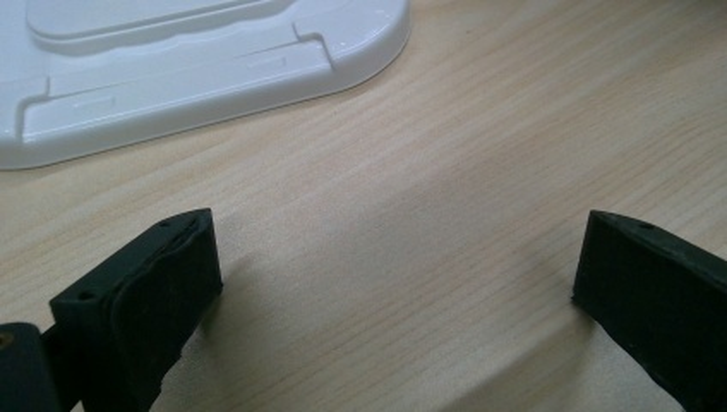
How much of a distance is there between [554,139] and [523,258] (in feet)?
0.14

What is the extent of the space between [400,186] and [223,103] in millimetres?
62

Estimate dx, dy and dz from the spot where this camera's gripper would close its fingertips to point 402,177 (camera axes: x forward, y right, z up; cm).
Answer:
(0.1, 0.2, 1.6)

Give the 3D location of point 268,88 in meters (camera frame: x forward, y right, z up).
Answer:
(0.119, -0.031, 0.038)

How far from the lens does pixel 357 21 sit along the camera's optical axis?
0.414ft

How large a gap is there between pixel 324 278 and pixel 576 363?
6.7 centimetres

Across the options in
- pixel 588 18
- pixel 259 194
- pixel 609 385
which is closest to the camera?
pixel 609 385

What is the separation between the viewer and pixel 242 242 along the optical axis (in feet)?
0.35

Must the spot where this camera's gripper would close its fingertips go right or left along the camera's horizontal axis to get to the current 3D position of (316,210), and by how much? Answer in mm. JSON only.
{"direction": "left", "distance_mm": 24}

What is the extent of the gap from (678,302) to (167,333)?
89 millimetres

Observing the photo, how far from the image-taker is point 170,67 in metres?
0.12

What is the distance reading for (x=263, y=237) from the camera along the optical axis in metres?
0.11

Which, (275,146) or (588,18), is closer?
(275,146)

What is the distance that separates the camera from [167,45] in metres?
0.13

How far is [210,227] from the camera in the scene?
8.2 cm

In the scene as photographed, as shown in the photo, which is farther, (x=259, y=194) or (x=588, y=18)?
(x=588, y=18)

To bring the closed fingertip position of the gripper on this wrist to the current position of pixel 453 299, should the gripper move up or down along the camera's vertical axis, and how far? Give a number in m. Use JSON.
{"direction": "down", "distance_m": 0.017}

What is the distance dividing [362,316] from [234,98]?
0.08 meters

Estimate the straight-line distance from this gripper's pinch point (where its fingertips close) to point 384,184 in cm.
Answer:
1.4

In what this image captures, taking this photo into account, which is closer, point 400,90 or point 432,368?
point 432,368

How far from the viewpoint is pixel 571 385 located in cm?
9.0

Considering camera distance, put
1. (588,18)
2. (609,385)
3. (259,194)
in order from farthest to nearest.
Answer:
(588,18), (259,194), (609,385)

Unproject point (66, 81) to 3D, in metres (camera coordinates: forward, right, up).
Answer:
(0.118, -0.095, 0.040)

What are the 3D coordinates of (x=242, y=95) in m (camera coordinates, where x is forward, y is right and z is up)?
(0.118, -0.039, 0.035)

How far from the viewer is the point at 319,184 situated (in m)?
0.11

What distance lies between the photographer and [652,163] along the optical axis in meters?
0.12

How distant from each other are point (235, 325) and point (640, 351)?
0.293 feet
